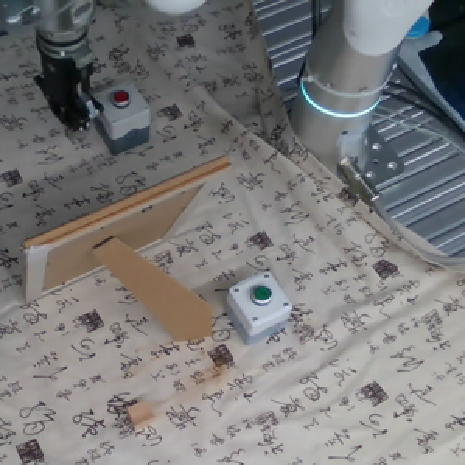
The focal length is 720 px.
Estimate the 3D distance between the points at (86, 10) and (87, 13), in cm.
0.7
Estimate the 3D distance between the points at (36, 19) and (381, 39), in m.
0.454
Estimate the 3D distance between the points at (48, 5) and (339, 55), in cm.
40.0
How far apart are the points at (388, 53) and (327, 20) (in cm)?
9.4
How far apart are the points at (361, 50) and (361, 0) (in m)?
0.091
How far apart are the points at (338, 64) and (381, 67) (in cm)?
6.2
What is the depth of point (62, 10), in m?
0.895
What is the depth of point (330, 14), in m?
0.975
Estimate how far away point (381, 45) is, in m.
0.963
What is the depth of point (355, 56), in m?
0.981
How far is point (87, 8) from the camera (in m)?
0.914
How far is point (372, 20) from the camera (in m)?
0.917
